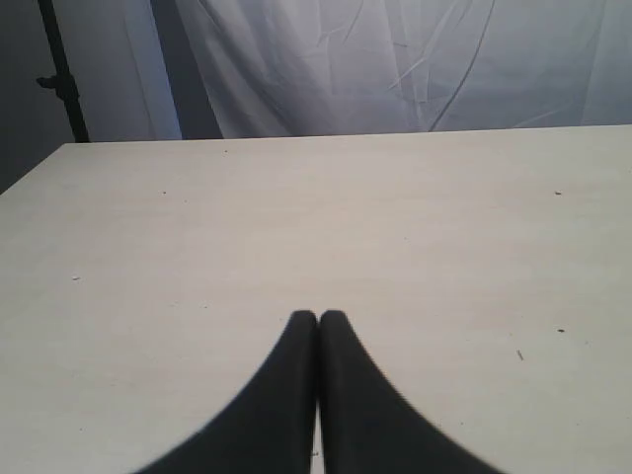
<question>From the camera, how far is the surface at column 190, row 277? Answer in cm. Round it. Tell me briefly.</question>
<answer>Its depth is about 43 cm.</answer>
<question>From the camera, how far is the surface at column 118, row 66? Answer in cm. Round it. Tell me briefly.</question>
<answer>Its depth is about 101 cm.</answer>
<question>From the camera, how far is the surface at column 36, row 280? Answer in cm. Round it. Tell me briefly.</question>
<answer>Its depth is about 44 cm.</answer>
<question>From the camera, how far is the surface at column 509, row 351? Answer in cm. Round it. Tell me briefly.</question>
<answer>Its depth is about 34 cm.</answer>
<question>From the camera, how far is the surface at column 75, row 247? Answer in cm. Round it. Tell me briefly.</question>
<answer>Its depth is about 49 cm.</answer>
